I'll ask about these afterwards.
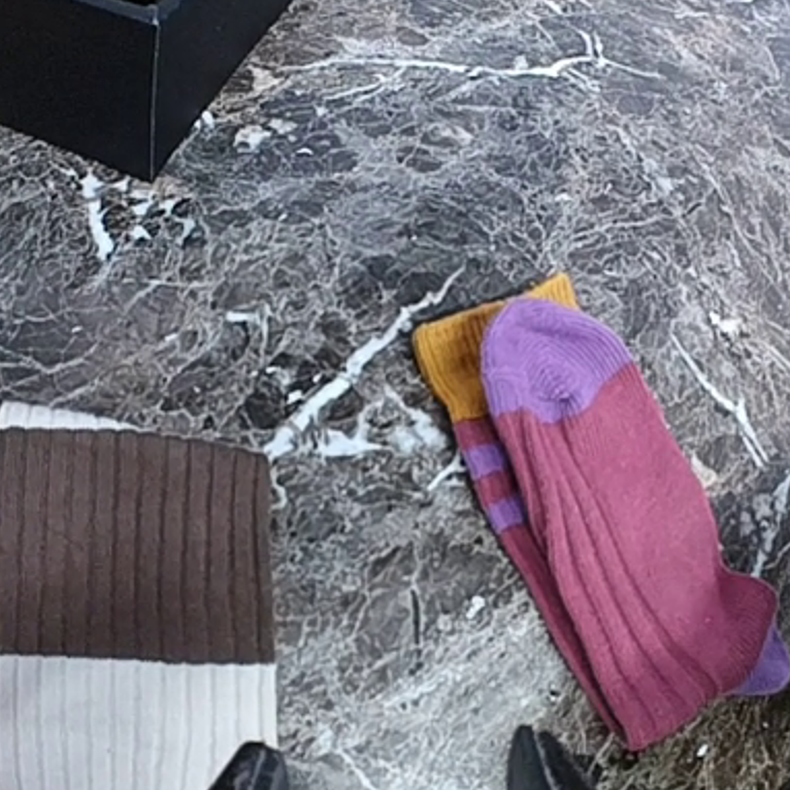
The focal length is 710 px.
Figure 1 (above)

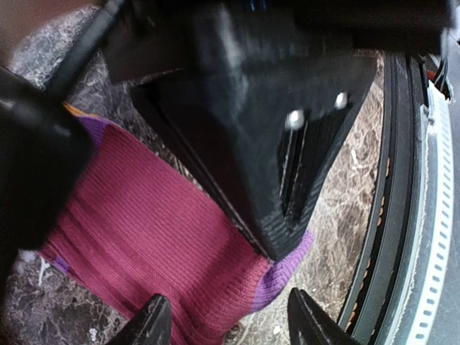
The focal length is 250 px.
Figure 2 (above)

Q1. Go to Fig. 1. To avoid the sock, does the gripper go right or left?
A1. left

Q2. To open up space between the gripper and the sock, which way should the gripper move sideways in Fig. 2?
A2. right

